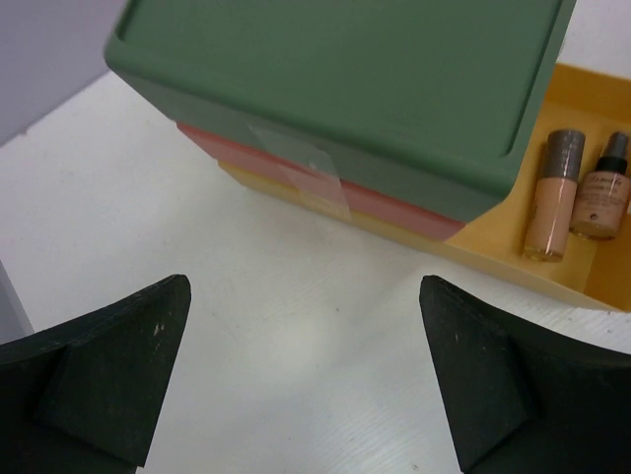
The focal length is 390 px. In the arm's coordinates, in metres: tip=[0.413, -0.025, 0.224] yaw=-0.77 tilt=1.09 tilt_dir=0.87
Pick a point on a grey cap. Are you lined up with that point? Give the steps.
Grey cap: at (564, 155)
Spot straight below the gripper: (345, 305)
Offset right in the image: about 0.198 m
Offset up in the image: about 0.128 m
Image right, in the arm's axes = (cos(yaw), sin(yaw)) = (cos(-0.77), sin(-0.77)) = (0.718, -0.696)
Image up, in the arm's axes = (-sin(yaw), cos(yaw)) = (0.696, 0.718)
Move = offset right * image right + offset up * image up = 0.198 * (0.718, -0.696) + 0.128 * (0.696, 0.718) = (0.231, -0.046) m
New position = tip + move = (0.413, -0.025) + (0.231, -0.046) = (0.644, -0.071) m
Distance to move = sqrt(0.231^2 + (-0.046)^2) = 0.236 m
Lined up (within 0.02 m)? 0.236 >= 0.02, so no
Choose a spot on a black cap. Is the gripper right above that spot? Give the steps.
Black cap: at (612, 162)
Spot straight below the gripper: (345, 305)
Offset right in the image: about 0.235 m
Offset up in the image: about 0.118 m
Image right, in the arm's axes = (cos(yaw), sin(yaw)) = (cos(-0.77), sin(-0.77)) = (0.718, -0.696)
Image up, in the arm's axes = (-sin(yaw), cos(yaw)) = (0.696, 0.718)
Move = offset right * image right + offset up * image up = 0.235 * (0.718, -0.696) + 0.118 * (0.696, 0.718) = (0.251, -0.079) m
New position = tip + move = (0.413, -0.025) + (0.251, -0.079) = (0.664, -0.104) m
Distance to move = sqrt(0.251^2 + (-0.079)^2) = 0.263 m
Lined up (within 0.02 m)? 0.263 >= 0.02, so no
